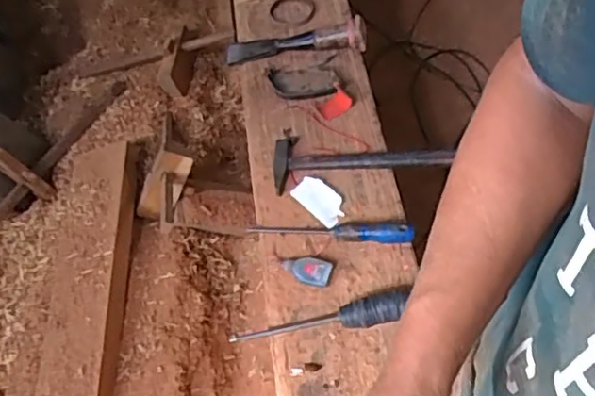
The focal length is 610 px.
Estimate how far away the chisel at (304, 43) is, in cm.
101.0
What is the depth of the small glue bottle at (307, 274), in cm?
78.0
